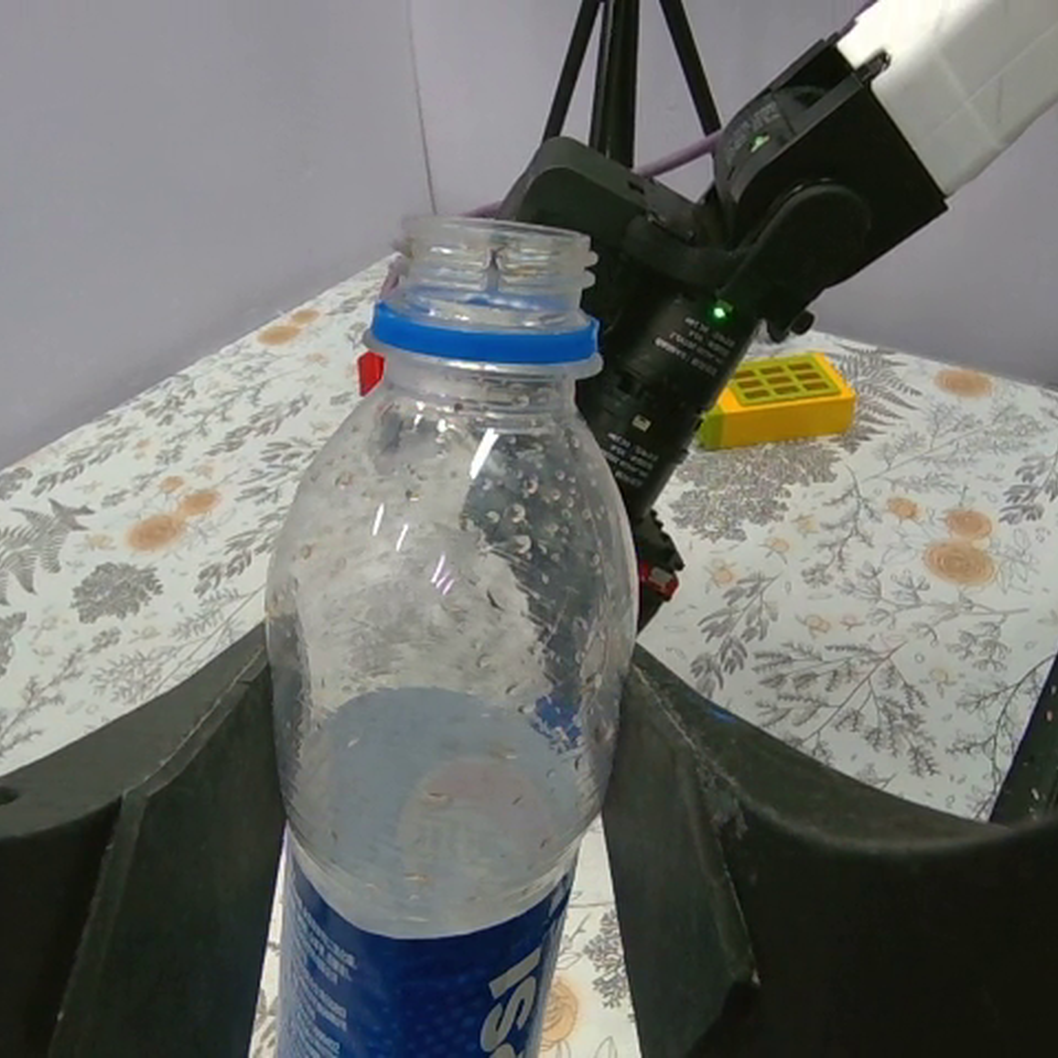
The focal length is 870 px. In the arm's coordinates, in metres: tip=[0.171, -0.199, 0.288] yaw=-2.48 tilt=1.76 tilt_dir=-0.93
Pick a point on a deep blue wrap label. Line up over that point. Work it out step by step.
Deep blue wrap label: pixel (362, 992)
Where the gripper would land: (446, 641)
Gap right in the picture: about -0.014 m
Gap up in the picture: about -0.049 m
Picture right, in the arm's axes = (cos(yaw), sin(yaw)) = (cos(-2.48), sin(-2.48)) = (-0.789, -0.614)
Picture up, in the arm's axes = (-sin(yaw), cos(yaw)) = (0.614, -0.789)
Move = gap right * picture right + gap up * picture up = -0.014 * (-0.789, -0.614) + (-0.049) * (0.614, -0.789) = (-0.019, 0.047) m
Goal = tip + move = (0.171, -0.199) + (-0.019, 0.047) = (0.152, -0.152) m
Distance to move = sqrt((-0.019)^2 + 0.047^2) = 0.051 m
Lined up already (within 0.02 m)? 0.051 >= 0.02, so no
